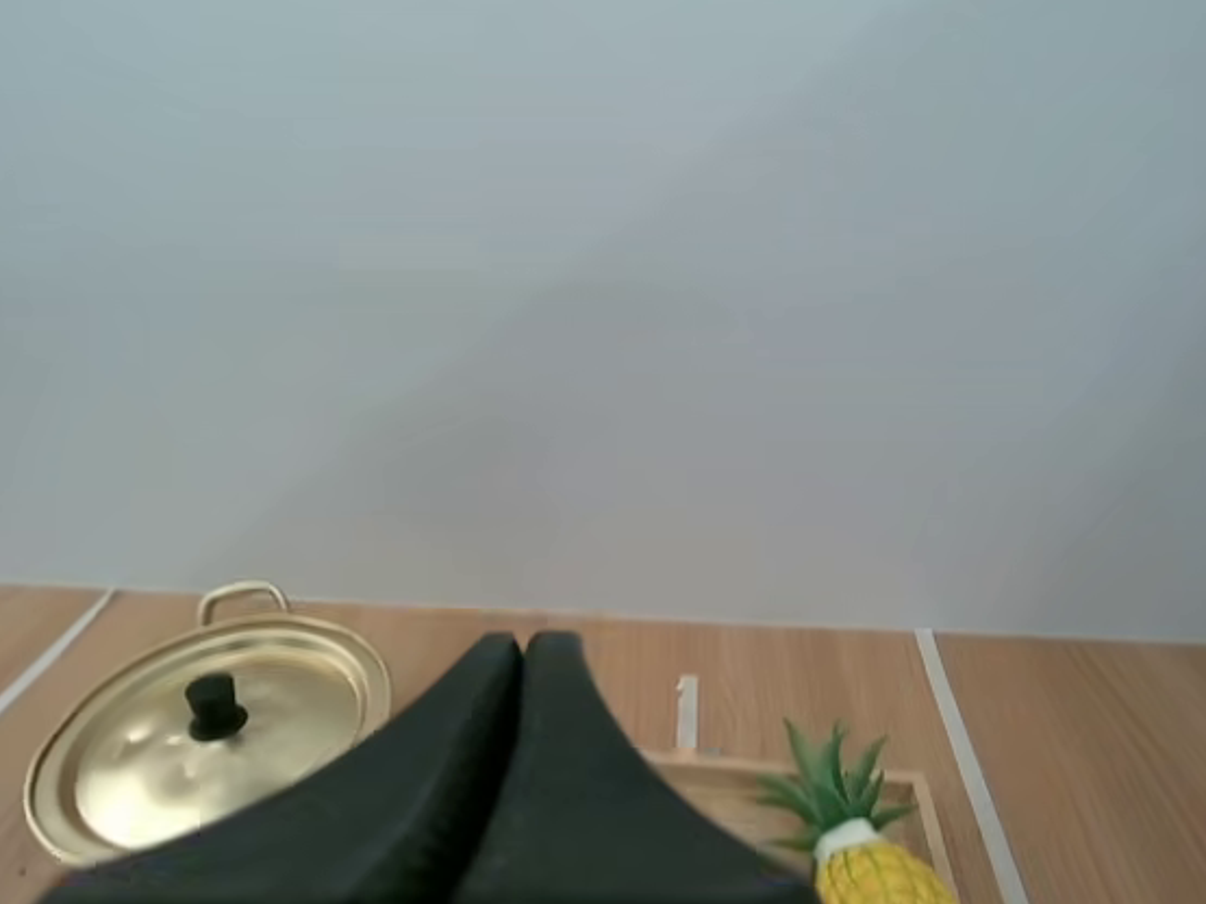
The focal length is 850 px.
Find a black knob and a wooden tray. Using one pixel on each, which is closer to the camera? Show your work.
Black knob: pixel (218, 716), depth ≈ 41.0 cm
Wooden tray: pixel (715, 783), depth ≈ 46.3 cm
Depths: 41.0 < 46.3
Answer: black knob
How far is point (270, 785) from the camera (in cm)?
39.3
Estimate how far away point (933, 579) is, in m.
0.580
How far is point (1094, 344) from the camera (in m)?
0.495
